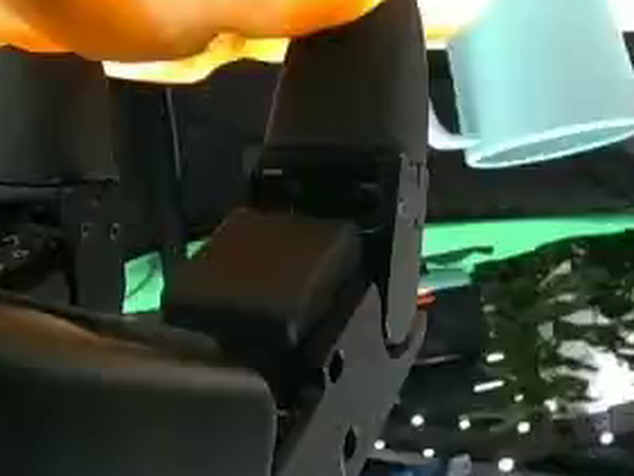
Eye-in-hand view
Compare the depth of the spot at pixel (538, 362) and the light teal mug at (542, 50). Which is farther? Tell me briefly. The farther one is the spot at pixel (538, 362).
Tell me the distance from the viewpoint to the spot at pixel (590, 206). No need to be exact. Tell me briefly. The depth is 0.93 m.
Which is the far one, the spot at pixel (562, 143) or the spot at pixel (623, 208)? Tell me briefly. Farther: the spot at pixel (623, 208)
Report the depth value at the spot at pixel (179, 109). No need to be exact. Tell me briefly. Roughly 0.77 m from the viewpoint.
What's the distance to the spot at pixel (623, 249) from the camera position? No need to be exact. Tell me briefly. Somewhere near 3.86 m.
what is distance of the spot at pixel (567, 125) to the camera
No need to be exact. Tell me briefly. That's 0.35 m.
